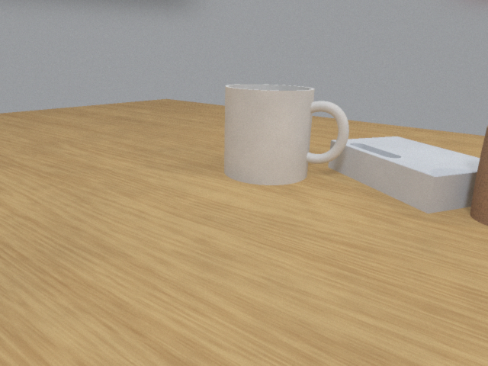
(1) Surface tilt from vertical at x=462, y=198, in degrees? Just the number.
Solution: 0
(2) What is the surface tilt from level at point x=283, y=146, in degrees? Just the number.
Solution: 90
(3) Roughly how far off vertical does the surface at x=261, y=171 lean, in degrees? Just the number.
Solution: 0
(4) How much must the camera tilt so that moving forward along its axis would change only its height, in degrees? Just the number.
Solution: 72
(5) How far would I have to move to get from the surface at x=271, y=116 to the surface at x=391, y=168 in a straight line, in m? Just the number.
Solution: 0.115
